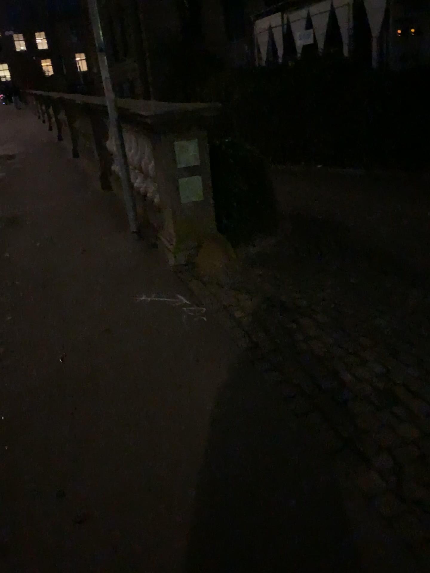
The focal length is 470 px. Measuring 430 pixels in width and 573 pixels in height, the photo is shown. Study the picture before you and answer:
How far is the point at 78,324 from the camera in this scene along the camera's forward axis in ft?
9.24

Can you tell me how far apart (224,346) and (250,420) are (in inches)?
23.0

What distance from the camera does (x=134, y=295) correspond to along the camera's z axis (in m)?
3.09

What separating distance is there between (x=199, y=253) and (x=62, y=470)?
76.5 inches

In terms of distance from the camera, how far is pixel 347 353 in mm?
2346

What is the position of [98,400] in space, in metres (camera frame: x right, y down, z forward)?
(-0.52, 0.54, 2.14)

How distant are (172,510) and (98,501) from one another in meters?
0.27

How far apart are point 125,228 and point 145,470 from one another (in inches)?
117

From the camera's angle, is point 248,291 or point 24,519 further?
point 248,291

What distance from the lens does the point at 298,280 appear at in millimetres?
3297

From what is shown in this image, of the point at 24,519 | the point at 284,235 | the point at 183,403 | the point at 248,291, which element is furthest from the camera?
the point at 284,235

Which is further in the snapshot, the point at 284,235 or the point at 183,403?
the point at 284,235

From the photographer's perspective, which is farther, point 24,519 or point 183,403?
point 183,403

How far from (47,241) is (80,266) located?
0.88 m

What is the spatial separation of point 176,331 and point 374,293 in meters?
1.35

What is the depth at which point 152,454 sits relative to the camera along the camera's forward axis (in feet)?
5.93

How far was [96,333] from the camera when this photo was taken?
2.69 metres

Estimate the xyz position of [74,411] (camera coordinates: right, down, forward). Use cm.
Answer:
(-61, 58, 208)

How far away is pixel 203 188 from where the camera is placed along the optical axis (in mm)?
3391

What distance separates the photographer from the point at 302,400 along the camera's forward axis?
2020 mm

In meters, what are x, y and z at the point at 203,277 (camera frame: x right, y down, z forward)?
(-0.07, -0.02, 3.27)

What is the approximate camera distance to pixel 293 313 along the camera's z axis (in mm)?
2779

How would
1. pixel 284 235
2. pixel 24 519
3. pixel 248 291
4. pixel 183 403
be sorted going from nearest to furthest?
pixel 24 519
pixel 183 403
pixel 248 291
pixel 284 235
